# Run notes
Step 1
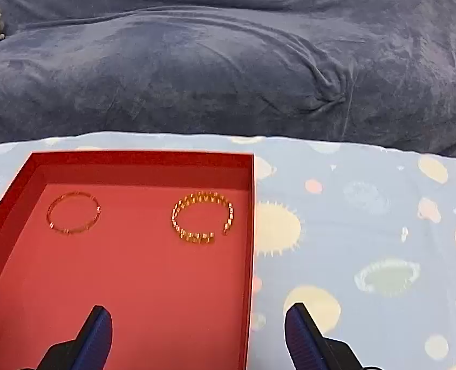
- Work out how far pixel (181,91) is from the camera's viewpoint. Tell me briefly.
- Roughly 77.8 centimetres from the viewpoint.
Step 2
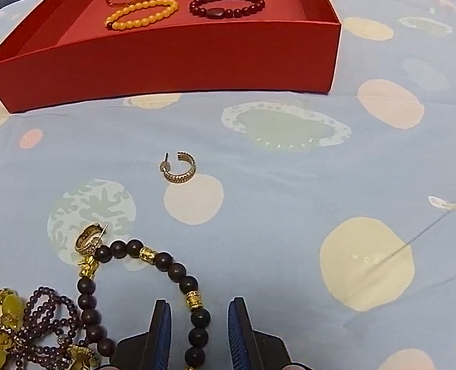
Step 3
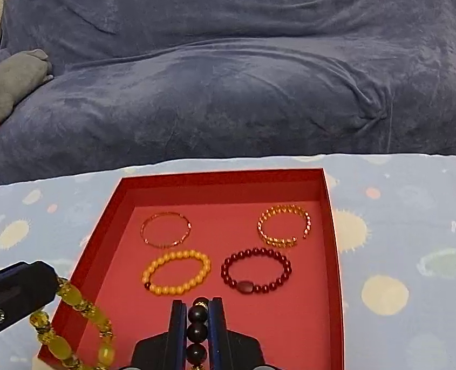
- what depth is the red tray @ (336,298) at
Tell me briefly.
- The red tray @ (336,298) sits about 24.5 centimetres away.
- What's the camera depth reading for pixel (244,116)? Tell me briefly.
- Somewhere near 84.8 centimetres.
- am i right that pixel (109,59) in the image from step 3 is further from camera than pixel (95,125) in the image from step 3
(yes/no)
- Yes.
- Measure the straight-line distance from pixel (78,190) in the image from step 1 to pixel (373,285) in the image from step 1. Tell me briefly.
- About 31.5 centimetres.
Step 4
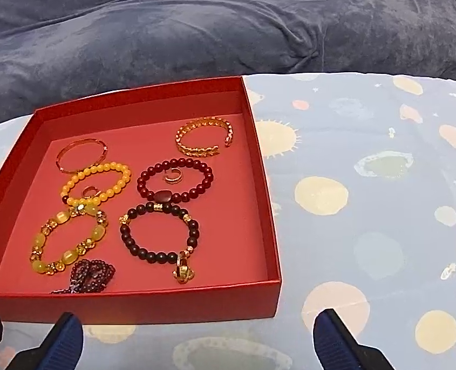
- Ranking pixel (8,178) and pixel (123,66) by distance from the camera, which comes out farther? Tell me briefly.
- That would be pixel (123,66).
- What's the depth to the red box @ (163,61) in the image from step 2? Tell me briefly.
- Roughly 18.9 centimetres.
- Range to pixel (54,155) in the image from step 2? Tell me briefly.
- 18.8 centimetres, roughly.
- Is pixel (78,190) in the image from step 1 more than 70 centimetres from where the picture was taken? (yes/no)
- No.
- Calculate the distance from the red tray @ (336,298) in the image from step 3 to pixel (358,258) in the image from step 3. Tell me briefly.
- Roughly 8.5 centimetres in a straight line.
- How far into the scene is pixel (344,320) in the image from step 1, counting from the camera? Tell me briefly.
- It's 24.3 centimetres away.
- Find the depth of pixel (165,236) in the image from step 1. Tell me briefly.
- 30.2 centimetres, roughly.
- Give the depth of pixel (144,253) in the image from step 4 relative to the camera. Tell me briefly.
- I'd say 24.2 centimetres.
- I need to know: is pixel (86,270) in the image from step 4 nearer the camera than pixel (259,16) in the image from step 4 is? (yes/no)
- Yes.
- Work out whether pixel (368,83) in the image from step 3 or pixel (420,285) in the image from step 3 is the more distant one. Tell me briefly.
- My answer is pixel (368,83) in the image from step 3.
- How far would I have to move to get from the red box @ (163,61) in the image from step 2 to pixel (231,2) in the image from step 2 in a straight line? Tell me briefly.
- approx 15.2 centimetres
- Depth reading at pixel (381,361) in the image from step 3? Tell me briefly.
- The camera is 22.8 centimetres from pixel (381,361) in the image from step 3.
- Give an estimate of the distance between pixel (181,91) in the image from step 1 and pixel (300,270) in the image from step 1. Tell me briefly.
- The distance is about 60.8 centimetres.
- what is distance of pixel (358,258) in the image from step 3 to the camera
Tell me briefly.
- Around 31.4 centimetres.
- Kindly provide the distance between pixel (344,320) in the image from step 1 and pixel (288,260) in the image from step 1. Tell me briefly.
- Best guess: 7.3 centimetres.
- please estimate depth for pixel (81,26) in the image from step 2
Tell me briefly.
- Around 29.4 centimetres.
